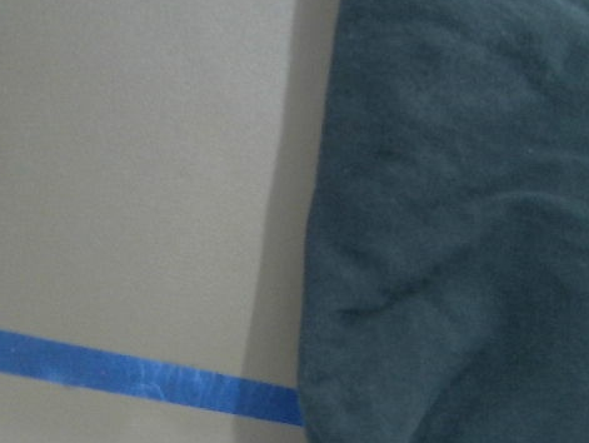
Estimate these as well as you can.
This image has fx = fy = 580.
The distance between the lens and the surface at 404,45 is 17.0 cm.
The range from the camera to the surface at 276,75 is 16.4 cm.
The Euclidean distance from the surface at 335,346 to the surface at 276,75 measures 7.7 cm.
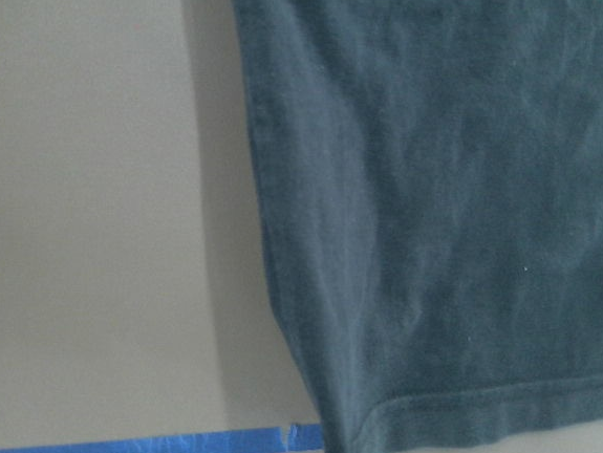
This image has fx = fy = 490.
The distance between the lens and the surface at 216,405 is 17.4 cm.
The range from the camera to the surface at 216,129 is 16.7 cm.
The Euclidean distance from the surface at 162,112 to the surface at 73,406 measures 10.2 cm.
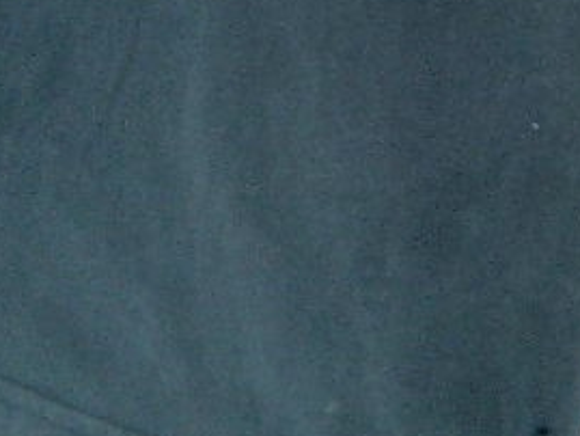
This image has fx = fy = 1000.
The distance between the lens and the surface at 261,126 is 26.8 cm.
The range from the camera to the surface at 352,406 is 25.2 cm.
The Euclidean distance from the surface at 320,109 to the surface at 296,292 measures 4.8 cm.
